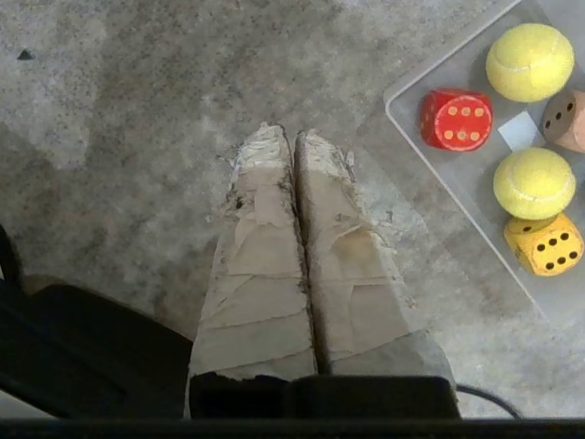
**Question:** Measured horizontally, which is nearer the left border of the photo: the yellow die located at (546, 246) or the red die located at (455, 121)?
**Answer:** the red die

**Question:** If I tell someone standing where the camera is to look left of the yellow die located at (546, 246) to find the red die located at (455, 121), is that correct advice?
**Answer:** yes

